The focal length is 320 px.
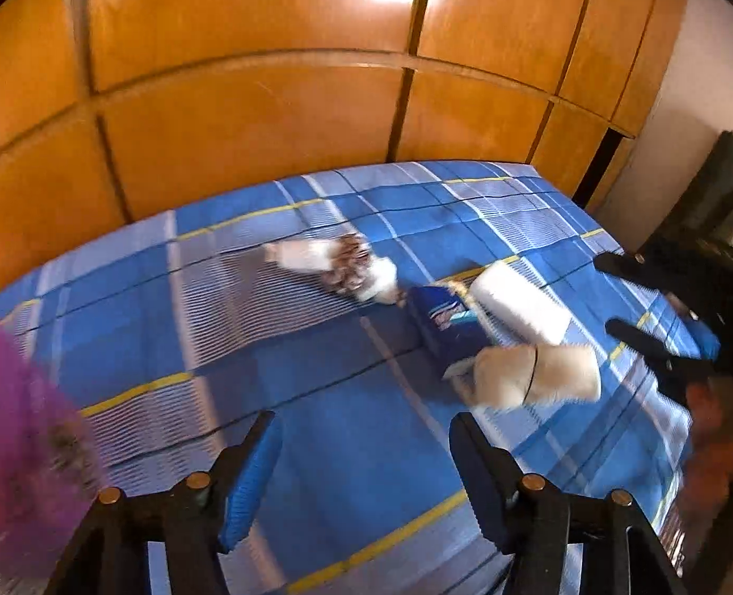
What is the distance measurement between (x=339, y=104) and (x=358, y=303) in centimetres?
27.0

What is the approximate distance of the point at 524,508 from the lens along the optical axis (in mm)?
53

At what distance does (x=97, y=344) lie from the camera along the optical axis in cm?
19.5

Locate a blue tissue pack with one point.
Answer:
[447,324]

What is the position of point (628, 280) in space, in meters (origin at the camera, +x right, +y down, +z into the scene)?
(0.156, -0.015, 0.146)

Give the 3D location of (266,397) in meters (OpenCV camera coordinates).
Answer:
(-0.066, 0.065, 0.198)

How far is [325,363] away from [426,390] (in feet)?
0.241

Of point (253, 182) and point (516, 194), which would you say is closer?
point (253, 182)

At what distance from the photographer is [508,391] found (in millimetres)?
194

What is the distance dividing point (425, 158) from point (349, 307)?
1.159ft

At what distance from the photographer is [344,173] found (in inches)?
15.69

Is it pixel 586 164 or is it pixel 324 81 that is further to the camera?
pixel 586 164

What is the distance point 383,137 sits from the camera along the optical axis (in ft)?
1.411

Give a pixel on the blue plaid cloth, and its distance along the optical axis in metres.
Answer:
(357,385), 0.214 metres

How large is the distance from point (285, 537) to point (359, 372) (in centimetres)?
12.2

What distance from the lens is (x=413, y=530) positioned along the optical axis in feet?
0.500

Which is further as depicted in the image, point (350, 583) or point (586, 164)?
point (586, 164)

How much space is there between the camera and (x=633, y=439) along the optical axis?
19.9cm

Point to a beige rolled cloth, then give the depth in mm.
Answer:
(536, 371), 204 mm

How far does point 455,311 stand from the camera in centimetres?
23.7

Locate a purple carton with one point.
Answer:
[4,427]
